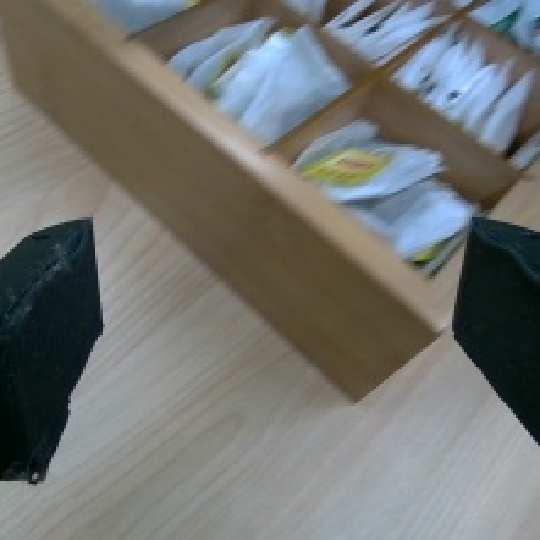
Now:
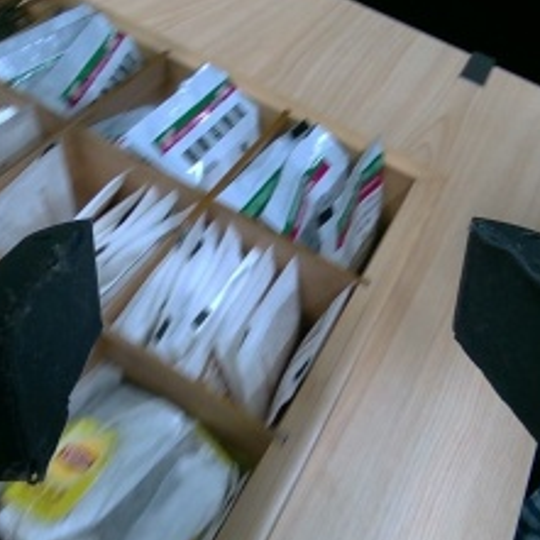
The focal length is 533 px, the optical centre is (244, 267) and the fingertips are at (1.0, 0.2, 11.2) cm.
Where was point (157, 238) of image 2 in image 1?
[420, 30]
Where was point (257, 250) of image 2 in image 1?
[497, 63]
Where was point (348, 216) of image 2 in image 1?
out of view
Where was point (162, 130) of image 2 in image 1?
out of view
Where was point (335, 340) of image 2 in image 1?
out of view
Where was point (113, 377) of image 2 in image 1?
[370, 131]
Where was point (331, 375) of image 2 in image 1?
out of view
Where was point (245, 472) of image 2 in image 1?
[486, 208]
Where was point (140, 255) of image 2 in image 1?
[407, 39]
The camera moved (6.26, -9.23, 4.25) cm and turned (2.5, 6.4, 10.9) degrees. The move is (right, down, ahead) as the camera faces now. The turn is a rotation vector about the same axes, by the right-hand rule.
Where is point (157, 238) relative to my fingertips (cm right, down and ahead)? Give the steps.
Match in image 1: (420, 30)
Lens distortion: small
Without the rotation = (420, 30) rotated by (-2.5, -6.4, -10.9) degrees = (311, 41)
Parallax in y = 41 − 238 = -197 px
Pixels from centre = 41 − 267 = -226 px
Depth = (focal length × move down − pixels from centre × move ahead) / parallax = (533 × (-9.23) − (-226) × 4.25) / (-197) = (-4919.59 − (-960.5)) / (-197) = -3959.09 / (-197) = 20.1 cm
Right of the camera = (x − centre x) × depth / focal length = (157 − 244) × 20.1 / 533 = -3.3 cm
Down from the camera = (y − centre y) × depth / focal length = (238 − 267) × 20.1 / 533 = -1.1 cm
Offset = (right, down, depth) − fingertips = (-3.3, -1.1, 20.1) − (1.0, 0.2, 11.2) = (-4.3, -1.3, 8.9) cm
Between the fingers? no
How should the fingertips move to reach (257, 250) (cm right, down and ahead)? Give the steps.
Match in image 1: (497, 63)
Lens distortion: small
Without the rotation = (497, 63) rotated by (-2.5, -6.4, -10.9) degrees = (387, 61)
Parallax in y = 61 − 250 = -189 px
Pixels from centre = 61 − 267 = -206 px
Depth = (focal length × move down − pixels from centre × move ahead) / parallax = (533 × (-9.23) − (-206) × 4.25) / (-189) = (-4919.59 − (-875.5)) / (-189) = -4044.09 / (-189) = 21.4 cm
Right of the camera = (x − centre x) × depth / focal length = (257 − 244) × 21.4 / 533 = 0.5 cm
Down from the camera = (y − centre y) × depth / focal length = (250 − 267) × 21.4 / 533 = -0.7 cm
Offset = (right, down, depth) − fingertips = (0.5, -0.7, 21.4) − (1.0, 0.2, 11.2) = (-0.5, -0.9, 10.2) cm
Between the fingers? no
